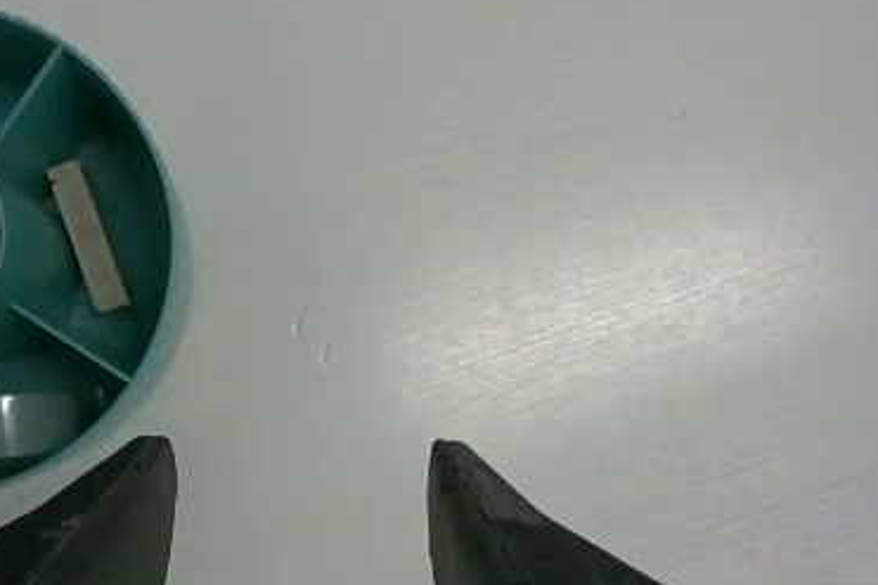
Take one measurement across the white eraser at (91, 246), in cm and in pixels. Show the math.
Physical size ≈ 5.2 cm
Opposite edges: (62, 165), (113, 308)
Size in the image = √((113 − 62)² + (308 − 165)²) = 152 px
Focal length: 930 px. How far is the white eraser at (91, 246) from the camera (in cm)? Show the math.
Distance = focal length × physical size / size in the image = 930 × 5.2 / 152 = 31.8 cm
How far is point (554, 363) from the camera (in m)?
0.378
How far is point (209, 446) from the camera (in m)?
0.370
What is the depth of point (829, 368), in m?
0.384
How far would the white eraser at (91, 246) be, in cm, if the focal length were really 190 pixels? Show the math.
Distance = focal length × physical size / size in the image = 190 × 5.2 / 152 = 6.5 cm
